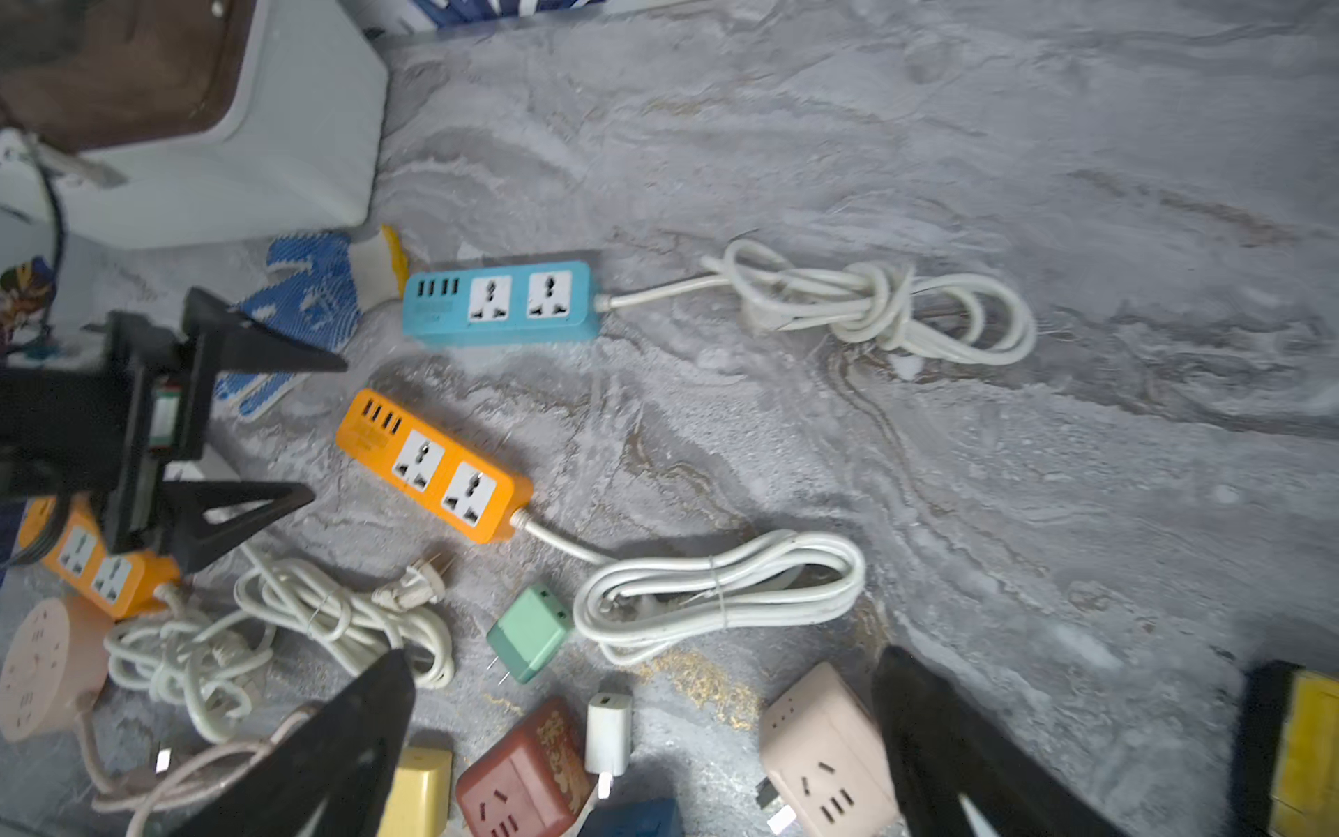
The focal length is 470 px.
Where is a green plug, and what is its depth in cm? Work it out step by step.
Location: (528, 634)
Edge pixels: (506, 611), (555, 655)
Span in the image = √((555 − 506)² + (655 − 611)²) = 66 px
True span ≈ 4.4 cm
Distance = focal length × true span / span in the image = 470 × 4.4 / 66 = 31.3 cm
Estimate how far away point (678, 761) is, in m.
0.305
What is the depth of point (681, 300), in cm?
36.6
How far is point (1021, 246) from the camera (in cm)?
32.4
